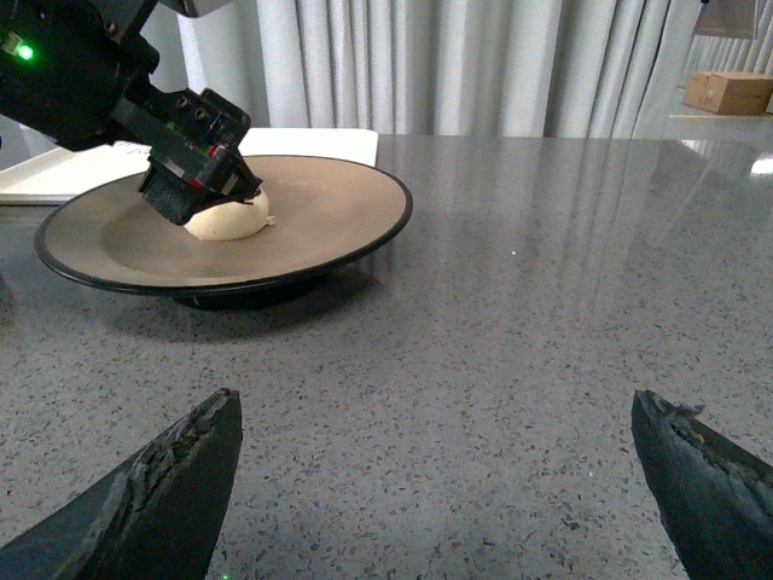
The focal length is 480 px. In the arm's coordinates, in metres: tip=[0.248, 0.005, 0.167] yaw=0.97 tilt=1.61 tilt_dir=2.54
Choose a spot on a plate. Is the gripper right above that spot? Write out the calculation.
Plate: pixel (326, 206)
Where the gripper would land: below the picture
Offset right in the picture: about -0.055 m
Offset up in the picture: about 0.273 m
Picture right, in the arm's axes = (cos(yaw), sin(yaw)) = (cos(0.97), sin(0.97)) = (0.565, 0.825)
Picture up, in the arm's axes = (-sin(yaw), cos(yaw)) = (-0.825, 0.565)
Move = offset right * picture right + offset up * picture up = -0.055 * (0.565, 0.825) + 0.273 * (-0.825, 0.565) = (-0.256, 0.109) m
Goal = tip + move = (0.248, 0.005) + (-0.256, 0.109) = (-0.008, 0.114) m
Length of the move = sqrt((-0.256)^2 + 0.109^2) = 0.278 m
Lined up (within 0.02 m)? 0.278 >= 0.02, so no
